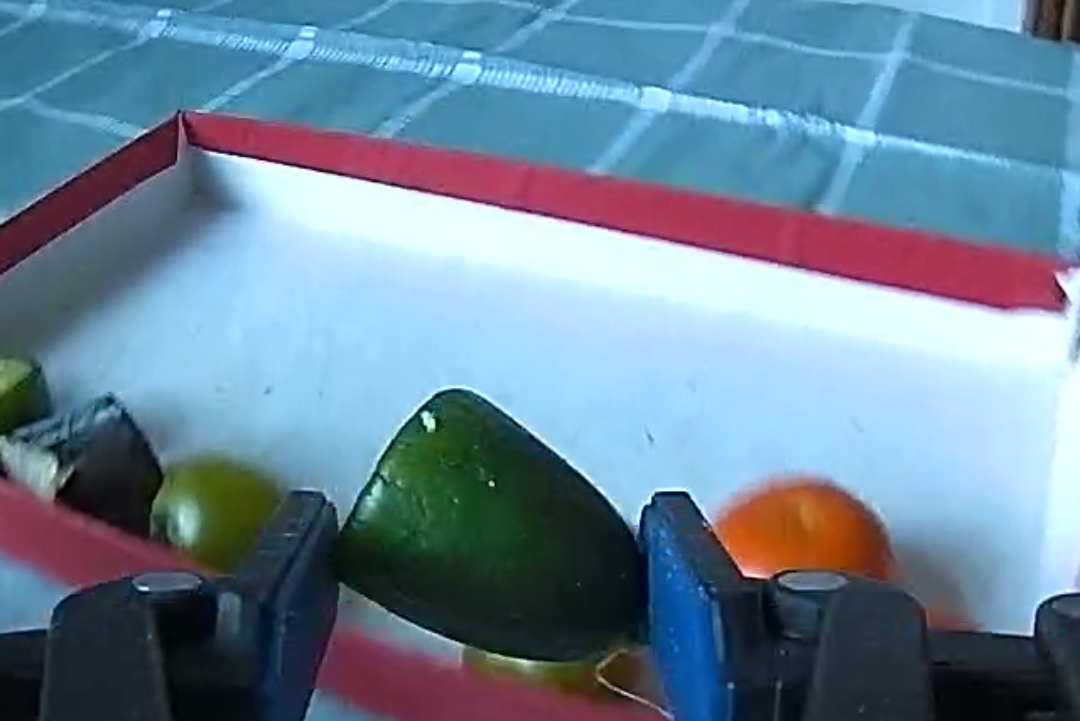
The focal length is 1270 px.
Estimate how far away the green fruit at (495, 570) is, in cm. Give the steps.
True size ≈ 2.2 cm
Edge pixels: (457, 639), (559, 456)
Size in pixels = √((559 − 457)² + (639 − 456)²) = 210 px
Depth = focal length × true size ÷ size in pixels = 1270 × 2.2 ÷ 210 = 13.3 cm
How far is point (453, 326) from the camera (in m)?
0.372
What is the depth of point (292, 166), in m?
0.431
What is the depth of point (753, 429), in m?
0.326
